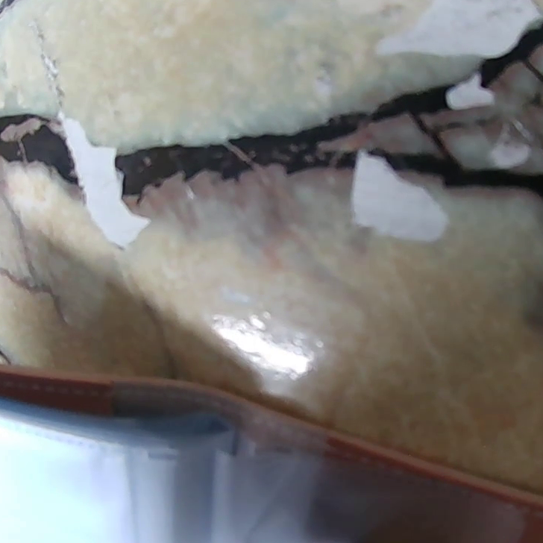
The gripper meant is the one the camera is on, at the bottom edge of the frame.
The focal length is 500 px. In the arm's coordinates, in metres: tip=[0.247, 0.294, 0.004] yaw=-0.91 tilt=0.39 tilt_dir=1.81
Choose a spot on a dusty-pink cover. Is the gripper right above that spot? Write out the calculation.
Dusty-pink cover: at (512, 520)
Where the gripper would land: (319, 535)
Offset right in the picture ~ 0.035 m
Offset up in the picture ~ 0.011 m
Picture right, in the arm's axes = (cos(yaw), sin(yaw)) = (cos(-0.91), sin(-0.91)) = (0.614, -0.790)
Picture up, in the arm's axes = (-sin(yaw), cos(yaw)) = (0.790, 0.614)
Move = offset right * picture right + offset up * picture up = 0.035 * (0.614, -0.790) + 0.011 * (0.790, 0.614) = (0.030, -0.021) m
Target = tip + move = (0.247, 0.294) + (0.030, -0.021) = (0.277, 0.273) m
Distance to move = sqrt(0.030**2 + (-0.021)**2) = 0.037 m
Lined up (within 0.02 m)? 0.037 >= 0.02, so no
